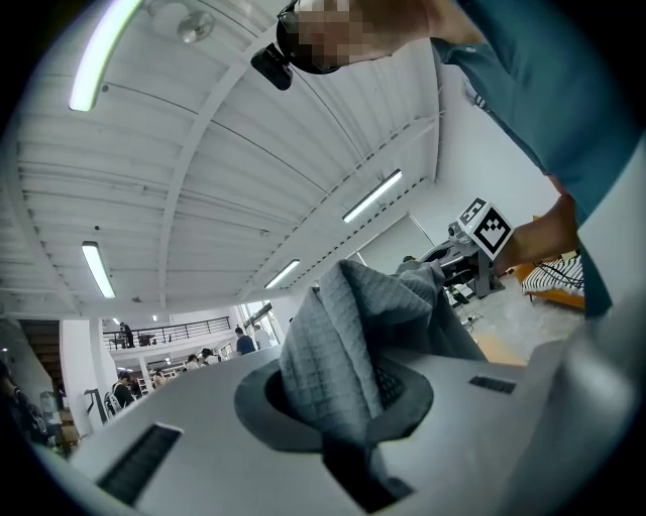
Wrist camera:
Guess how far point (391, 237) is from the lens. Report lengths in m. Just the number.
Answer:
3.83
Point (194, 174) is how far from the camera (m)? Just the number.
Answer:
1.19
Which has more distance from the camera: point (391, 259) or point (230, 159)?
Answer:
point (391, 259)
